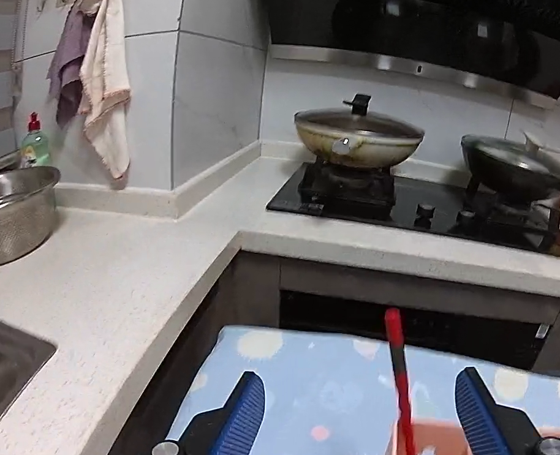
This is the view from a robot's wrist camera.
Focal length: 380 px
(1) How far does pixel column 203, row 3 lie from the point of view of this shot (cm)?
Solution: I'd say 64.7 centimeters.
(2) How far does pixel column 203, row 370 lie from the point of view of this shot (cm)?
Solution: I'd say 44.4 centimeters.
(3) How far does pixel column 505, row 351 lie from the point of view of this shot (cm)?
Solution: I'd say 68.5 centimeters.
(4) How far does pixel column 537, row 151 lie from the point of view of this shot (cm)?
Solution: I'd say 77.0 centimeters.
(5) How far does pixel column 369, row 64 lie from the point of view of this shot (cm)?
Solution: I'd say 103.3 centimeters.
